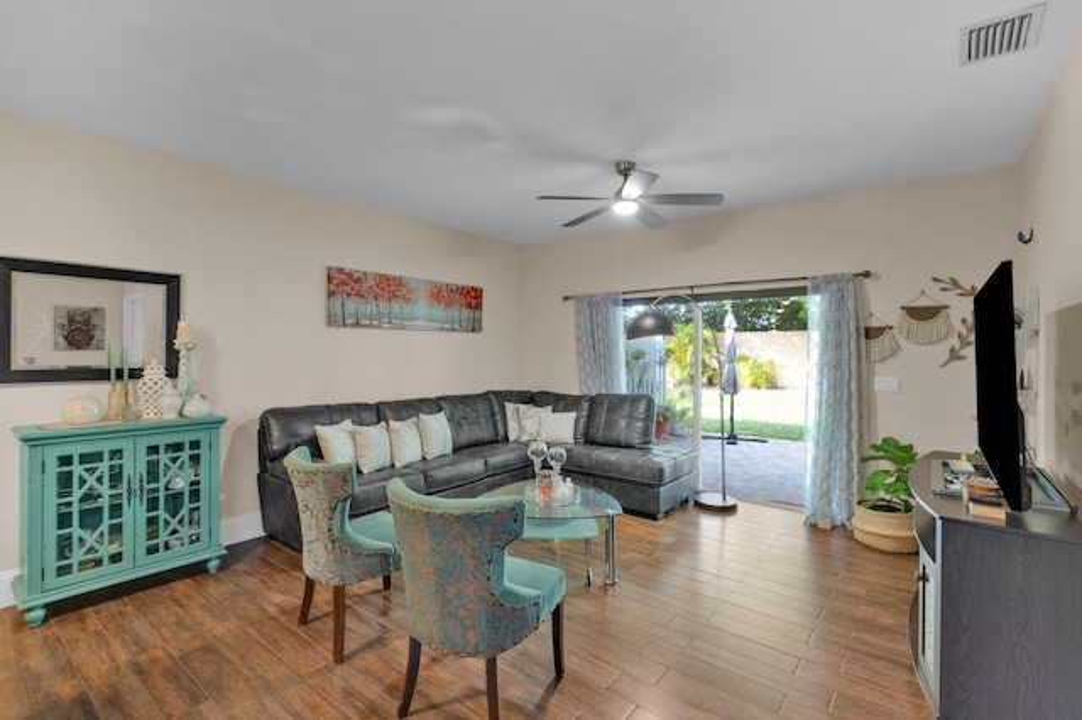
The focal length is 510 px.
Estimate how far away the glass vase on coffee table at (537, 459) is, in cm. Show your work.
Opposite edges: (542, 441), (534, 476)
Real span ≈ 24.0 cm
Span in the image = √((542 - 534)² + (476 - 441)²) = 36 px
Distance = focal length · real span / span in the image = 510 · 24.0 / 36 = 340.0 cm
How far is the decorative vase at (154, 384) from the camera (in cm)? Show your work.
Opposite edges: (162, 364), (141, 417)
Real span ≈ 36.4 cm
Span in the image = √((162 - 141)² + (417 - 364)²) = 57 px
Distance = focal length · real span / span in the image = 510 · 36.4 / 57 = 325.7 cm
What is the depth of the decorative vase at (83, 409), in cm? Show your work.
Opposite edges: (61, 411), (105, 408)
Real span ≈ 25.5 cm
Span in the image = √((105 - 61)² + (411 - 408)²) = 44 px
Distance = focal length · real span / span in the image = 510 · 25.5 / 44 = 295.6 cm
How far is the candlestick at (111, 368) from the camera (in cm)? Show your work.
Opposite edges: (110, 344), (114, 387)
Real span ≈ 26.8 cm
Span in the image = √((114 - 110)² + (387 - 344)²) = 43 px
Distance = focal length · real span / span in the image = 510 · 26.8 / 43 = 317.9 cm
